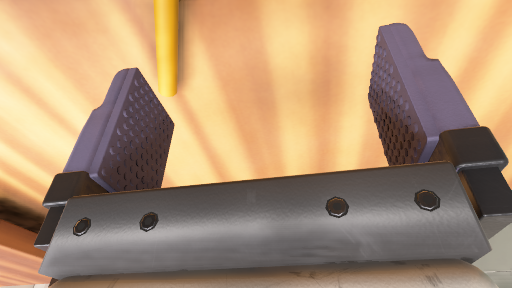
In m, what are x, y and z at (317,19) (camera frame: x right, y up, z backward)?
(0.033, 0.066, -0.156)

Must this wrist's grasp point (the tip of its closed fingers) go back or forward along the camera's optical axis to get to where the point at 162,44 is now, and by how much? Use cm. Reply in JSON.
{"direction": "forward", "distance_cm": 2.7}

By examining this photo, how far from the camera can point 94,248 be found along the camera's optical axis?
68 mm

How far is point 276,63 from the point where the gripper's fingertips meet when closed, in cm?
5.6

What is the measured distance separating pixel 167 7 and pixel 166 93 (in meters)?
0.06

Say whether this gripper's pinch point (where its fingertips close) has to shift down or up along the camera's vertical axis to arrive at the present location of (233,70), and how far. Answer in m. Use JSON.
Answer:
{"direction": "up", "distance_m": 0.019}

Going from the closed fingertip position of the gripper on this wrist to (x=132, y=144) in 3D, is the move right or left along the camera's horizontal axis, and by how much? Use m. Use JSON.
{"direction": "left", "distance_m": 0.048}

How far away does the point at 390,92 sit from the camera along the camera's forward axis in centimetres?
9.9

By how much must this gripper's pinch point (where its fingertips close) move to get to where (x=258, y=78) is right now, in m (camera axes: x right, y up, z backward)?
(0.000, 0.015, -0.060)

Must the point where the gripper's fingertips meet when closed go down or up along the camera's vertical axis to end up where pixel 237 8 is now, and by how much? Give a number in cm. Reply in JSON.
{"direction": "up", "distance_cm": 4.3}

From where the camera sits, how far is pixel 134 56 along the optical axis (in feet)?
0.57

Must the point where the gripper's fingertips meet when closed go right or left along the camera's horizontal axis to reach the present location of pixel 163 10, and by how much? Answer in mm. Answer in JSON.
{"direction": "left", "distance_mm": 45}

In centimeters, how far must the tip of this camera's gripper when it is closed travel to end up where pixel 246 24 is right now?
4.8

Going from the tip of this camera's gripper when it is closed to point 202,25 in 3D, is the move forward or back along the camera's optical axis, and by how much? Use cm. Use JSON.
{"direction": "forward", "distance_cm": 3.0}

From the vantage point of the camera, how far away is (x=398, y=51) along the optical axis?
96 millimetres

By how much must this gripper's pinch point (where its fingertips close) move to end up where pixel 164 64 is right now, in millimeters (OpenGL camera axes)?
(-53, 18, -37)

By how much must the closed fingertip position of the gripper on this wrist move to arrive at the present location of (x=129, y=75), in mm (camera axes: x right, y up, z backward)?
(-52, 1, 10)

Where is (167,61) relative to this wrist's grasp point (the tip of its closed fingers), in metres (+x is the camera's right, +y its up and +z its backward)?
(-0.051, 0.019, -0.035)
